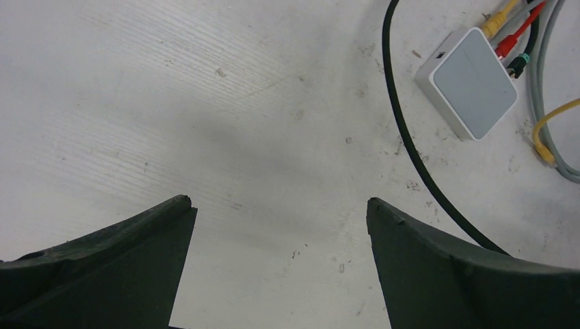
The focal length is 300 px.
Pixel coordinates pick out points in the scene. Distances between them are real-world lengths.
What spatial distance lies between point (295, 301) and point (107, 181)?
22.4 centimetres

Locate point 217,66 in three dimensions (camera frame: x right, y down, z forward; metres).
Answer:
(-0.059, -0.084, 0.245)

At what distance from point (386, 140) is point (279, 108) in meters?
0.120

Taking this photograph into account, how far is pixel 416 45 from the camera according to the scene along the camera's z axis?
293 mm

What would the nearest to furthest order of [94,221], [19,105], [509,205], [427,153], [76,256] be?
[76,256] → [19,105] → [94,221] → [427,153] → [509,205]

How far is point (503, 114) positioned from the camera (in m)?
0.316

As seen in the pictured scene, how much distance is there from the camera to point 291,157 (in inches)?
11.17

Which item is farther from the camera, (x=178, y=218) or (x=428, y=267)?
(x=178, y=218)

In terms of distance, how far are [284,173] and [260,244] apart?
2.97 inches

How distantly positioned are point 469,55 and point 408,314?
0.931ft

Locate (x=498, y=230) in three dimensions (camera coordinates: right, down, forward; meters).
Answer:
(0.284, 0.084, 0.394)

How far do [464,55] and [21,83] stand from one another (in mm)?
374

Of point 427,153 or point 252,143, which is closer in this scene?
point 252,143

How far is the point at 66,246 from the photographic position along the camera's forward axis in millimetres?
86

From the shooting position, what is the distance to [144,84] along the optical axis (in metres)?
0.233

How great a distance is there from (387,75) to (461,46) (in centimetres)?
7.4

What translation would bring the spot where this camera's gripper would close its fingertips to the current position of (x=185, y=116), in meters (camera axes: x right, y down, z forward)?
(-0.081, -0.060, 0.098)

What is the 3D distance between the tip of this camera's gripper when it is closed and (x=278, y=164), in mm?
134

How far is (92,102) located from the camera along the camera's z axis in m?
0.226

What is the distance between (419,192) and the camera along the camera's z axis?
340 millimetres

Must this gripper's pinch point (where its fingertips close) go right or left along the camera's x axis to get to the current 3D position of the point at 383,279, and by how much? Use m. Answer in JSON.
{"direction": "right", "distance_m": 0.044}

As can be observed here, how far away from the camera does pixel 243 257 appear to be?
0.967 feet

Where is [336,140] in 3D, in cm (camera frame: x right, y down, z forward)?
(4.7, -2.7, 29.3)

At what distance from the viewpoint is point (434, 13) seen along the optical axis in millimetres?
290

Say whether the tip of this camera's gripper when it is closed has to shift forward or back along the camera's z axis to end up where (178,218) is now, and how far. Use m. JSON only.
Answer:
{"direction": "back", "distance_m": 0.020}

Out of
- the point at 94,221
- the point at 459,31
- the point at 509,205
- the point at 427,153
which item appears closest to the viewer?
the point at 94,221

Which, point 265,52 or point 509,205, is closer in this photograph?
point 265,52
